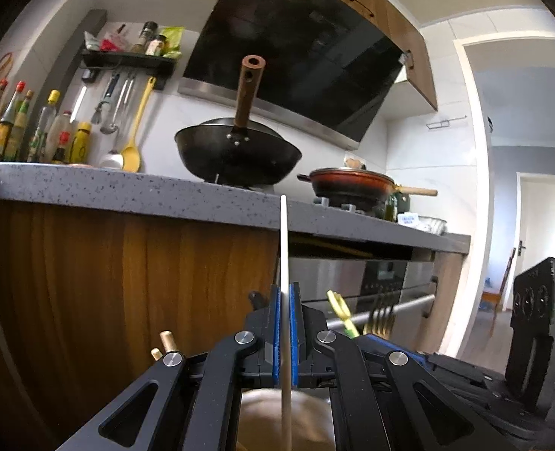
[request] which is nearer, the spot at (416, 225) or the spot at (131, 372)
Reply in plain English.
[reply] The spot at (131, 372) is the nearer one.
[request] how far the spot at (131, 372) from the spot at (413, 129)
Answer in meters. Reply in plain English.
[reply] Around 1.631 meters, point to point.
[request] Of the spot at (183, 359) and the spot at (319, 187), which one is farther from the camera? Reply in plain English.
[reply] That's the spot at (319, 187).
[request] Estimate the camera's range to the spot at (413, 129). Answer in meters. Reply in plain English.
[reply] About 1.171 meters from the camera.
